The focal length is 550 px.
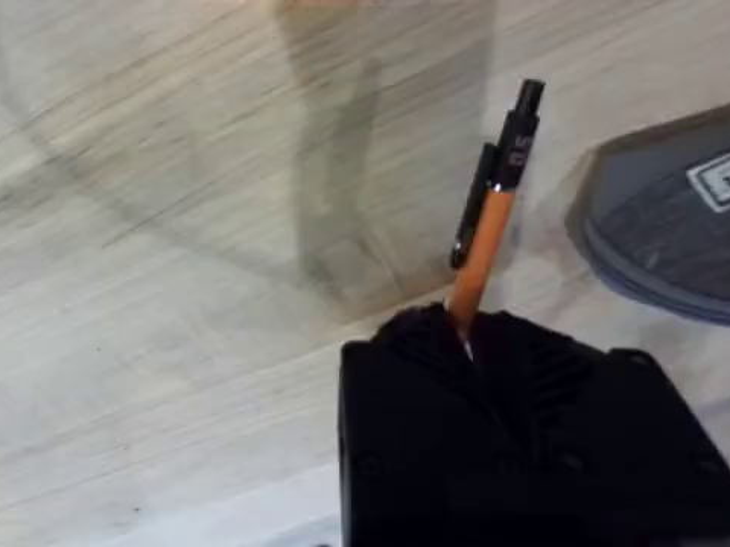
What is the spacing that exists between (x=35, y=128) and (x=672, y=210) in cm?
26.7

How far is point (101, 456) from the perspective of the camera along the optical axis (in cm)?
32.5

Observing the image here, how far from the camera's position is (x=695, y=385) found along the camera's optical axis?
0.340m

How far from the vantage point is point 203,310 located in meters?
0.283

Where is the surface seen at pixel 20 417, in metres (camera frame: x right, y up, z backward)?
(-0.198, -0.082, -0.305)

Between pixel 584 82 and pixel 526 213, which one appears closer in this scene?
pixel 584 82

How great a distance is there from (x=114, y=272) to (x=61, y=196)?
4.4cm

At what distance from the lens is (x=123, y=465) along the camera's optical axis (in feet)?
1.082

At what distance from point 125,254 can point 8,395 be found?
4.66 inches

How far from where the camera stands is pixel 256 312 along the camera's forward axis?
0.286m

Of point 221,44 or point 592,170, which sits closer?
point 221,44

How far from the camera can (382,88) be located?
0.238 metres

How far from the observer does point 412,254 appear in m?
0.278

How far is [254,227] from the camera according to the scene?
0.863ft

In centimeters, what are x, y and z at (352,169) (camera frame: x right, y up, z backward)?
(-0.6, 4.8, -25.4)

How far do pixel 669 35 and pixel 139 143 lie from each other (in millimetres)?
229

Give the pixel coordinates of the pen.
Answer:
(490, 228)

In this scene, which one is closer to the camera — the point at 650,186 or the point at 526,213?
the point at 650,186
